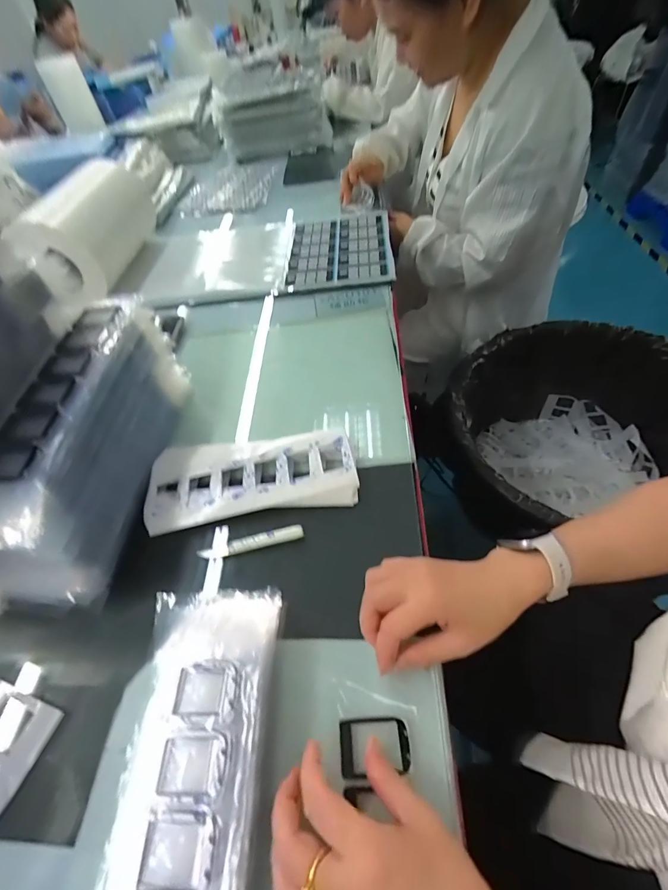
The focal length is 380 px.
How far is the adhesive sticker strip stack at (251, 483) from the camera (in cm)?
42.6
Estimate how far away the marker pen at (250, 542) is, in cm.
38.6
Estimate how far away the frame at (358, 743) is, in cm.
28.2
